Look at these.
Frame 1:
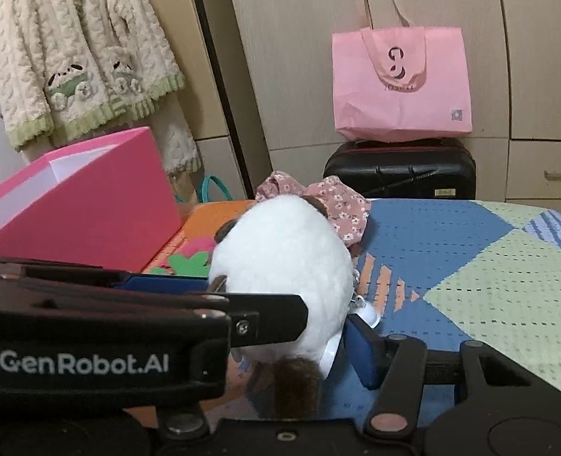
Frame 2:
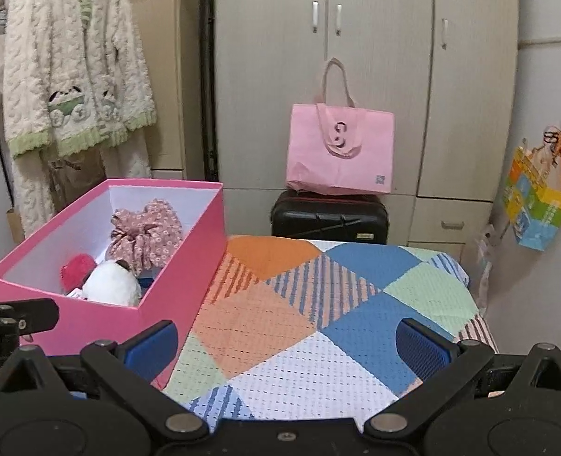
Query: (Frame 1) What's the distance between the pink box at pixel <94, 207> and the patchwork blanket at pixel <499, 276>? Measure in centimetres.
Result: approximately 29.8 centimeters
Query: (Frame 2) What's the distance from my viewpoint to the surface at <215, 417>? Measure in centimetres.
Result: approximately 27.4 centimeters
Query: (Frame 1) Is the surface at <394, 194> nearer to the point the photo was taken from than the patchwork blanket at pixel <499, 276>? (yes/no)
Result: no
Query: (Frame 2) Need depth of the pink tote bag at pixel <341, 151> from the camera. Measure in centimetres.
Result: approximately 101.0 centimeters
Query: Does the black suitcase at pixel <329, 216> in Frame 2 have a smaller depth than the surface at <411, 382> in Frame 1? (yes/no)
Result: no
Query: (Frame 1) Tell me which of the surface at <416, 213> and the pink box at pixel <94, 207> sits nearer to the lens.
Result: the pink box at pixel <94, 207>
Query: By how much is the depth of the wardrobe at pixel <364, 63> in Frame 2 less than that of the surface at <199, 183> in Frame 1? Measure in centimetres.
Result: 24.9 centimeters
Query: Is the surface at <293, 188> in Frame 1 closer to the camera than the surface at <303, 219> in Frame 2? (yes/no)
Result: yes
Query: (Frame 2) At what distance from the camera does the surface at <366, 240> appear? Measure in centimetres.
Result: approximately 100.5 centimeters
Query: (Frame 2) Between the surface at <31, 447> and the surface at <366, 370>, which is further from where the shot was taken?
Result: the surface at <366, 370>
